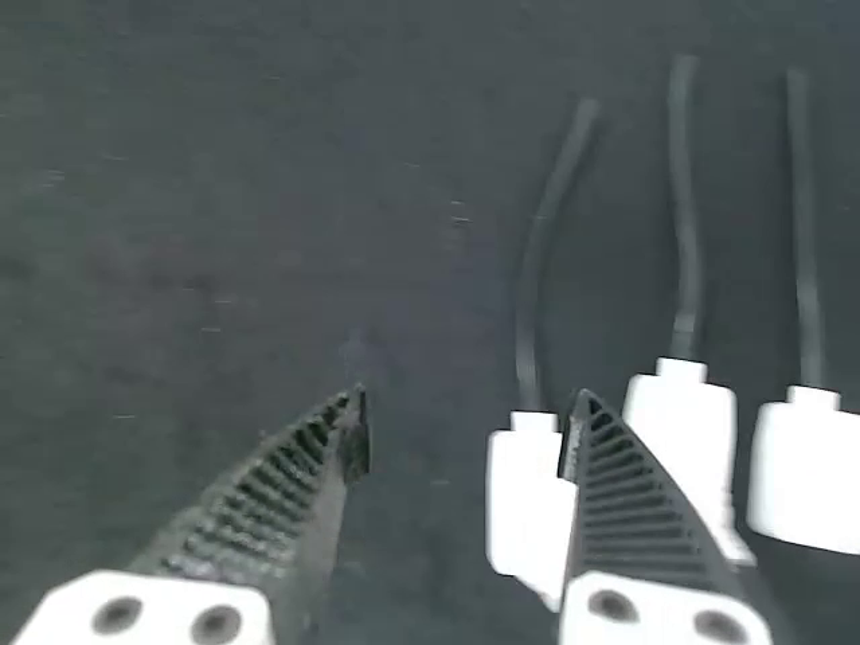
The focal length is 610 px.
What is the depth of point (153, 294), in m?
0.235
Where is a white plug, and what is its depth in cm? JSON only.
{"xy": [804, 473], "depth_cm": 21.9}
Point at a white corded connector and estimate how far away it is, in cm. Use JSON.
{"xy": [530, 503], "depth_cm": 22.1}
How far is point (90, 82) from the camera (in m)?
0.243
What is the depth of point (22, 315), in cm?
23.6
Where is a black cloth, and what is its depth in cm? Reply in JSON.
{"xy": [266, 200], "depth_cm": 23.7}
